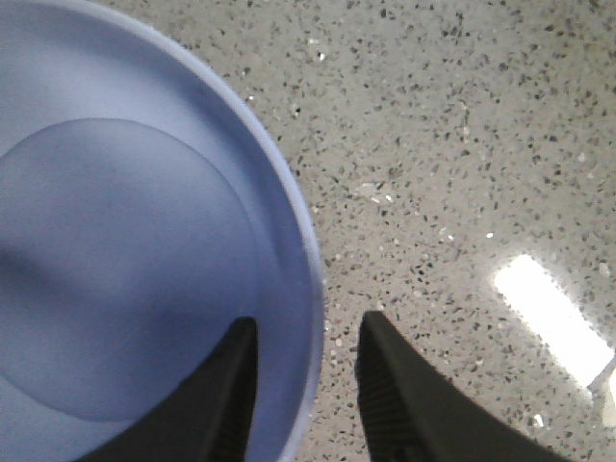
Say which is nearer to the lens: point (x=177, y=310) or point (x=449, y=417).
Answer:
point (x=449, y=417)
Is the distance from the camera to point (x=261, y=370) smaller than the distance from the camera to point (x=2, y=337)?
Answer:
yes
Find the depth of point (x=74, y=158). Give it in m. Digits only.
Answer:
0.171
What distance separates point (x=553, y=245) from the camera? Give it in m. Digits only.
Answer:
0.183
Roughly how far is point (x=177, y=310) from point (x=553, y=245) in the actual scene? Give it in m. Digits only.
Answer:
0.145
